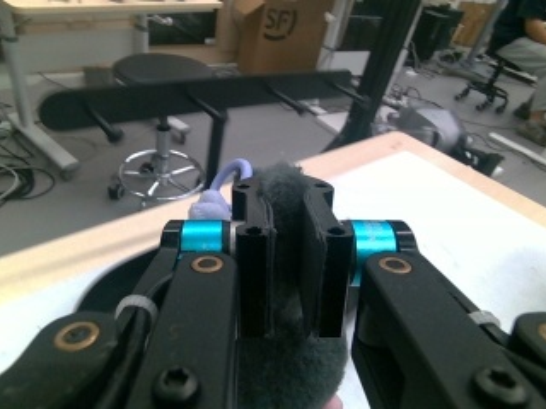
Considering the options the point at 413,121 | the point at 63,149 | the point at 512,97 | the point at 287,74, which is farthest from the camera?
the point at 512,97

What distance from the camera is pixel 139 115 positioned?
8.73 inches

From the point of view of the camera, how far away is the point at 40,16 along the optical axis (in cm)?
112.0

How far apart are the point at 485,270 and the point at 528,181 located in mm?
2239

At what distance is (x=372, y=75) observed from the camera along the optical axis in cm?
138.9

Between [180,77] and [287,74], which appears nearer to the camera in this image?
[287,74]

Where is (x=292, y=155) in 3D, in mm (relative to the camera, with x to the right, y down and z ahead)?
(99, -254, 1954)

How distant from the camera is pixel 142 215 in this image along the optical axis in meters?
0.43

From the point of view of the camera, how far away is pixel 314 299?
90 millimetres

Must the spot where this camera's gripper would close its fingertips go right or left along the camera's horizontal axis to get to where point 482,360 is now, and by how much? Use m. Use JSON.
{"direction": "right", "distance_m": 0.027}

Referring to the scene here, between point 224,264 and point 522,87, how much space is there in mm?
4455

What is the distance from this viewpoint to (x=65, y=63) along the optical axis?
1555 millimetres

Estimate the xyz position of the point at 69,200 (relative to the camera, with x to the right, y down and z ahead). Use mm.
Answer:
(-756, -16, 1317)

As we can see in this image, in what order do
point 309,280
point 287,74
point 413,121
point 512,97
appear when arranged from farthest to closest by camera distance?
point 512,97
point 413,121
point 287,74
point 309,280

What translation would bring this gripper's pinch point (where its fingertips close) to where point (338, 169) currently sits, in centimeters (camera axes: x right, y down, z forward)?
(10.4, -6.4, 49.5)

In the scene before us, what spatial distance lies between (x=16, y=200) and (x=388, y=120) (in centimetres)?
207.4

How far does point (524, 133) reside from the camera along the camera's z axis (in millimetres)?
2855

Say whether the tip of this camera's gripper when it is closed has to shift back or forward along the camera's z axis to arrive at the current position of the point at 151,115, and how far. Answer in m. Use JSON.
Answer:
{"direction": "forward", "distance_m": 0.113}

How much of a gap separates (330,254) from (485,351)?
0.04 m

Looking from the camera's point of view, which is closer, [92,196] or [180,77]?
[180,77]

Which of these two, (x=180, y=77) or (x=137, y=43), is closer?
(x=180, y=77)

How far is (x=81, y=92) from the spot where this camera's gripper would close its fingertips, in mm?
149

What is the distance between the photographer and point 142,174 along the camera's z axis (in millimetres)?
1469

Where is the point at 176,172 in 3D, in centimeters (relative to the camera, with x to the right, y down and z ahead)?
(-40.5, -13.2, 152.8)

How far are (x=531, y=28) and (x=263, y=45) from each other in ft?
6.27

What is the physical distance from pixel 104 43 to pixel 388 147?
4.832 feet

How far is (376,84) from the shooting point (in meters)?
1.40
